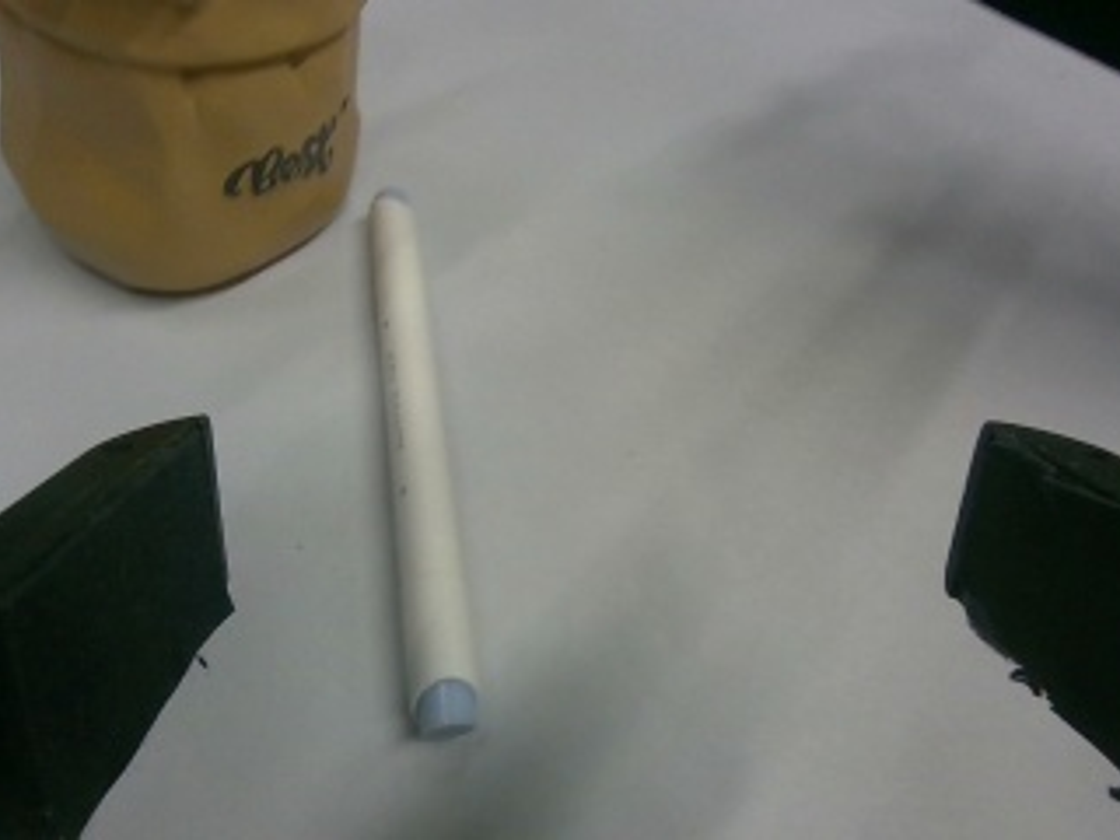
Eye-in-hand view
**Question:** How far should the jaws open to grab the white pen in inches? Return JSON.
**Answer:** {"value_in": 0.5}

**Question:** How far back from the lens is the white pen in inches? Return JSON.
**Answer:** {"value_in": 5.9}

